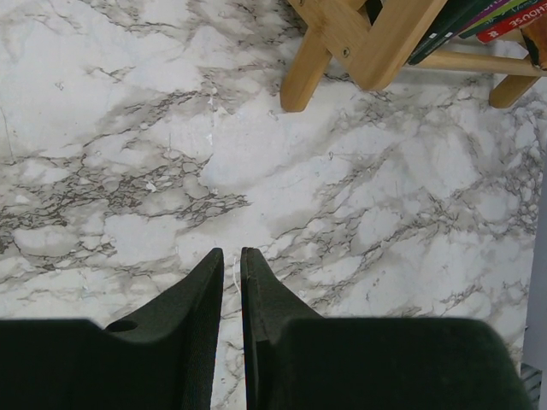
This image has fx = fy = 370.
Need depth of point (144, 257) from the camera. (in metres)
0.292m
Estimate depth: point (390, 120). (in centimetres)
42.4cm
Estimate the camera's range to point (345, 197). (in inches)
15.9in
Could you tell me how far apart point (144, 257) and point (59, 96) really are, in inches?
5.3in
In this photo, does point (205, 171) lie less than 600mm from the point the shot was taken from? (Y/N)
Y
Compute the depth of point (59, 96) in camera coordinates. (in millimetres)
245mm
